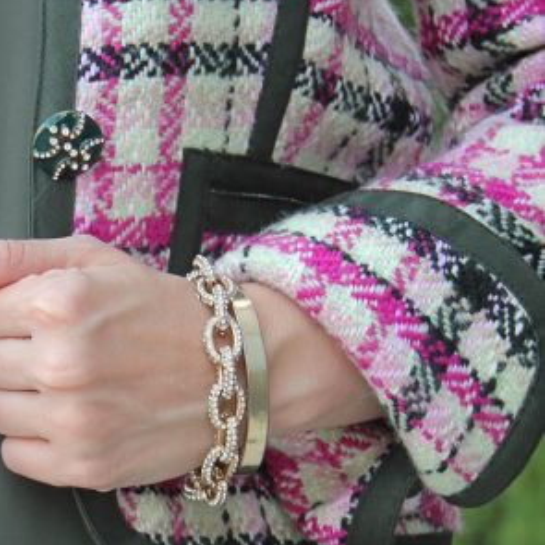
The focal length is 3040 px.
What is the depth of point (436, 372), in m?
1.080
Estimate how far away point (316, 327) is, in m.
1.080
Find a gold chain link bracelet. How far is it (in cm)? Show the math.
Location: (228, 387)
Endpoints: (224, 497), (230, 279)
Apparent size = sqrt((230 - 224)^2 + (497 - 279)^2) = 218 px
Real size: about 7.7 cm
Distance from the camera = focal length * real size / apparent size = 3040 * 7.7 / 218 = 107.4 cm
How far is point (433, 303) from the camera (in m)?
1.076
